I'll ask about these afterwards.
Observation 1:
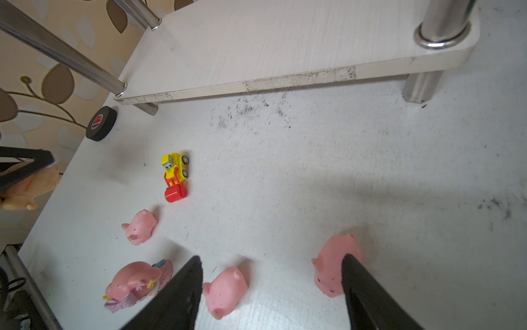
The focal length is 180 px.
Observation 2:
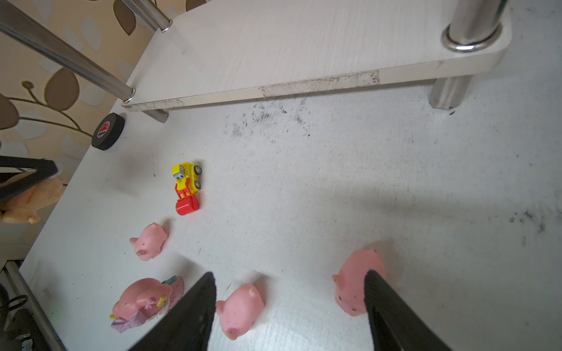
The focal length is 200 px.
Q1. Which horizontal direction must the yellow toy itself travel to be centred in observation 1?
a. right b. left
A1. a

